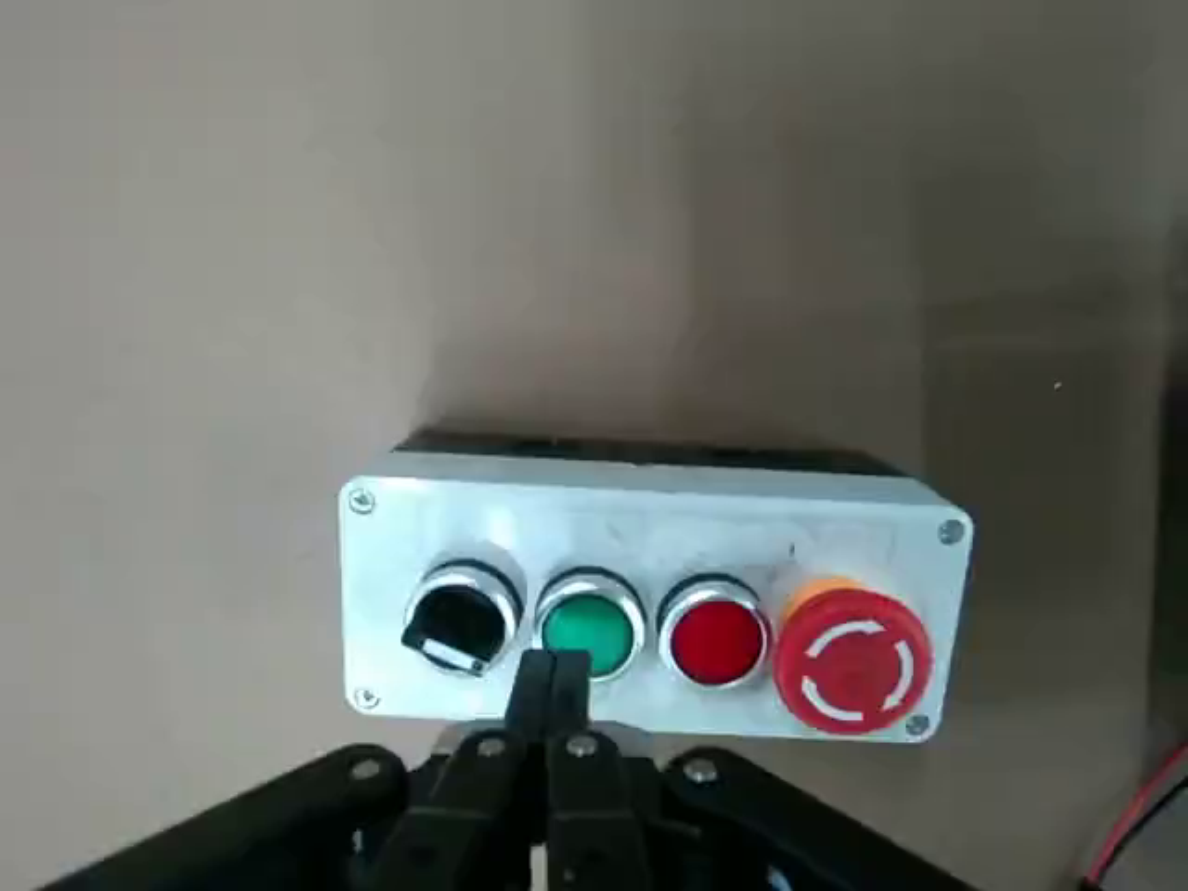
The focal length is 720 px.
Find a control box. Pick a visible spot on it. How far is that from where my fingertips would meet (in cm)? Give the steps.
Where the fingertips would meet: pixel (559, 689), depth ≈ 15.6 cm
Control box: pixel (745, 593), depth ≈ 18.6 cm
Ahead = object depth - fingertip depth = 18.6 - 15.6 = 3.0 cm
Right of the fingertips ≈ 4.7 cm
Down from the fingertips ≈ -1.5 cm
Total distance = sqrt(ahead^2 + right^2 + down^2) = sqrt(3.0^2 + 4.7^2 + (-1.5)^2) = 5.8 cm
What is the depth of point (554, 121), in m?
0.230
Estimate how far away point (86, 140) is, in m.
0.232
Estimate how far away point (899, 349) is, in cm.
24.5
